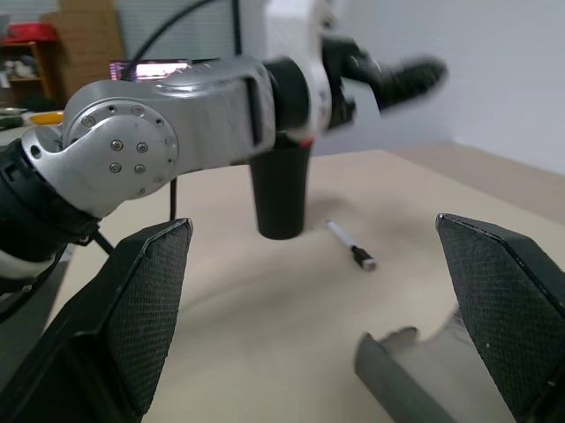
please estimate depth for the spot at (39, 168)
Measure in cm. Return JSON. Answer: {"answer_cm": 17.7}
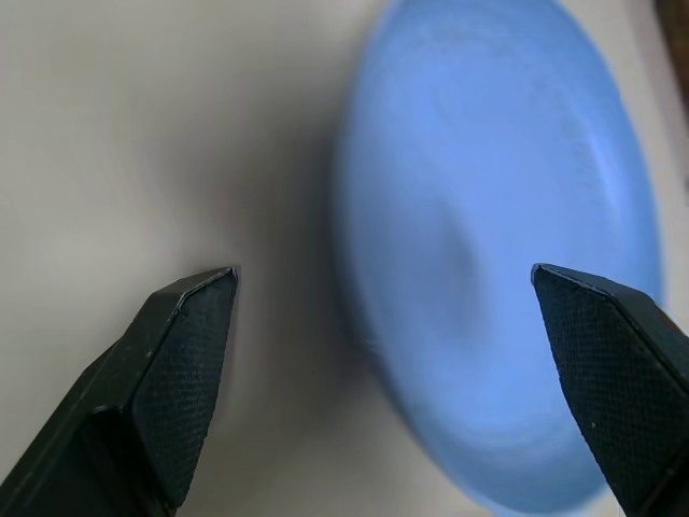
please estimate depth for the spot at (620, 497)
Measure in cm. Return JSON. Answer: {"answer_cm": 7.1}
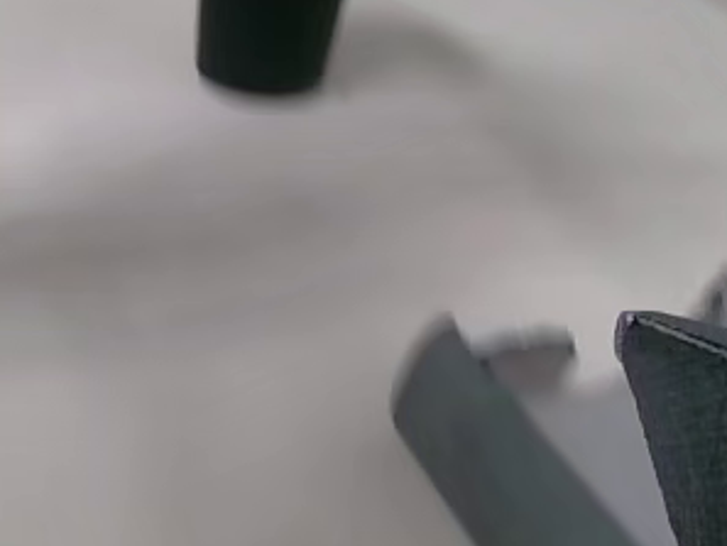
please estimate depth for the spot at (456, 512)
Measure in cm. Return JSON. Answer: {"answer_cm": 24.6}
